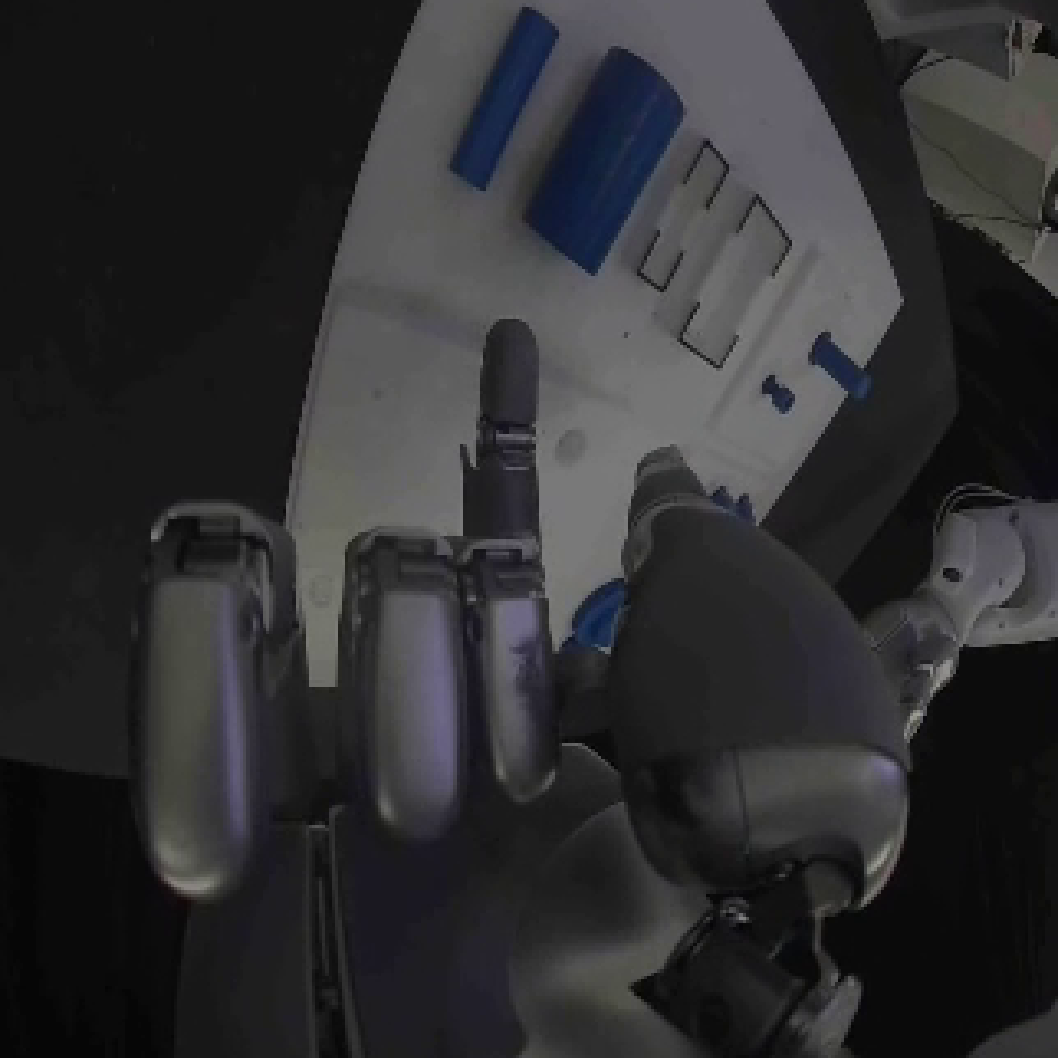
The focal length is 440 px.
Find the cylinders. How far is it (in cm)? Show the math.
Location: (599, 156)
Endpoints: (556, 247), (652, 71)
Size in pixels = sqrt((652 - 556)^2 + (247 - 71)^2) = 200 px
Actual size ≈ 6.1 cm
Distance from the camera = focal length * actual size / size in pixels = 440 * 6.1 / 200 = 13.4 cm
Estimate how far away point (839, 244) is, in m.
0.239
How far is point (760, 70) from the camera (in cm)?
15.9
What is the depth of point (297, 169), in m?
0.121
